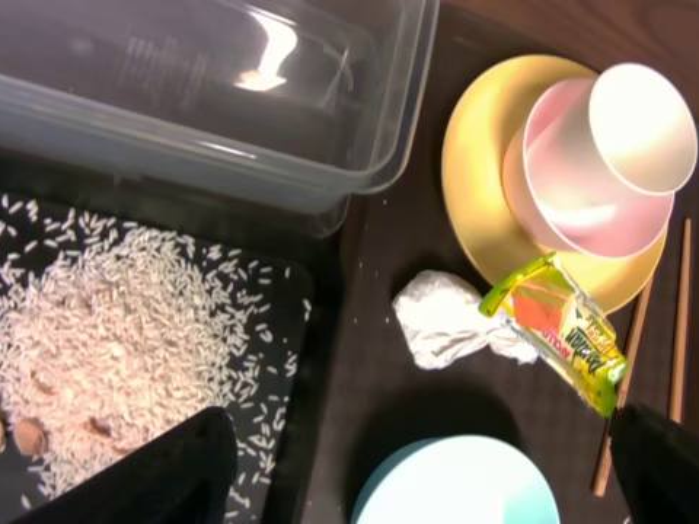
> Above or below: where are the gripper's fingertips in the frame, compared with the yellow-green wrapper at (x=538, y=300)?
Below
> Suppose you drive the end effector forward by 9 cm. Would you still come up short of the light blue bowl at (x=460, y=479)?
Yes
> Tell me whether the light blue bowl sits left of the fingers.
No
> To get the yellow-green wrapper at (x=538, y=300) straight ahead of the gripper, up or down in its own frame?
Down
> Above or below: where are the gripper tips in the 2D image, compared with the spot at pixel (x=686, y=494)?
Above
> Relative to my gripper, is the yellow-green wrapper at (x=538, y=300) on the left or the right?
Right
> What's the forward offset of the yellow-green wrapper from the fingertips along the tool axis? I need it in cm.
Approximately 17.0 cm
